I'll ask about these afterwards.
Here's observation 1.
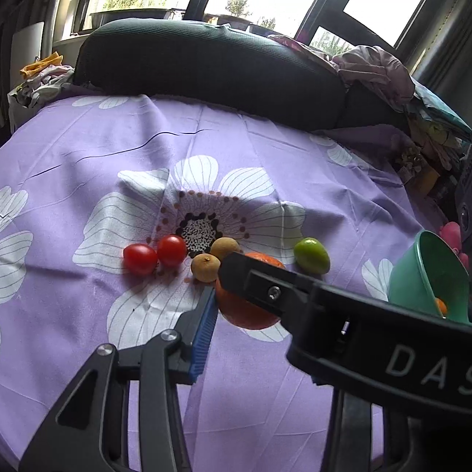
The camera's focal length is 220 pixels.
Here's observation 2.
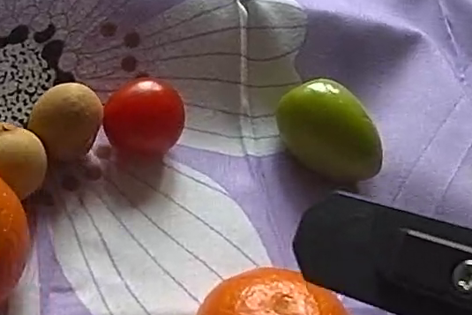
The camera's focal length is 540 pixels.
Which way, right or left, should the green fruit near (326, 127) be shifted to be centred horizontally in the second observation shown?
left
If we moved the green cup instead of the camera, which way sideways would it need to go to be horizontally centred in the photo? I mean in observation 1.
left
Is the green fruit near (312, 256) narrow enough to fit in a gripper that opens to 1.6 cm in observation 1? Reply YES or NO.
NO
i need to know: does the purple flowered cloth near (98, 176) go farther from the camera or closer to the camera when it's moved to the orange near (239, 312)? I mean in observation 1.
closer
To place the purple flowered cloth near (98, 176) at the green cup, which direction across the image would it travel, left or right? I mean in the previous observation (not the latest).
right
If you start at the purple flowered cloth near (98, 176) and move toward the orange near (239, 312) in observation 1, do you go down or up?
down
